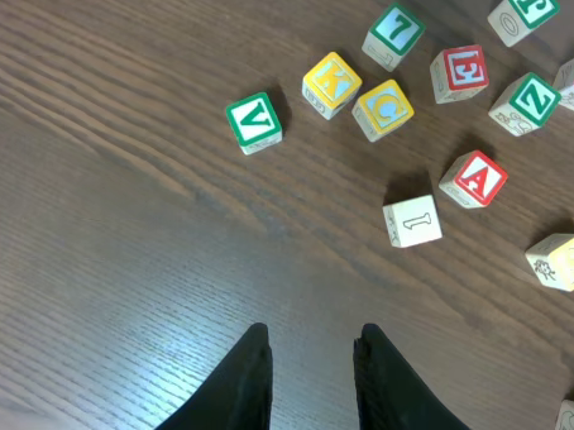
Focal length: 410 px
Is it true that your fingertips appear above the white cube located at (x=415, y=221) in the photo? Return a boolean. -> False.
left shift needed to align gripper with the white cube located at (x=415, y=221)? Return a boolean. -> False
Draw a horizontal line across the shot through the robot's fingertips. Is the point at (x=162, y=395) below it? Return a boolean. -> True.
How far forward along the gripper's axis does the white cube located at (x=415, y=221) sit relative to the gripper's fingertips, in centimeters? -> 17.2cm in the pointing direction.
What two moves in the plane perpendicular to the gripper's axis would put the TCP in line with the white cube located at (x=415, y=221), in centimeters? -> Go 7.1cm to the right and 6.1cm down.
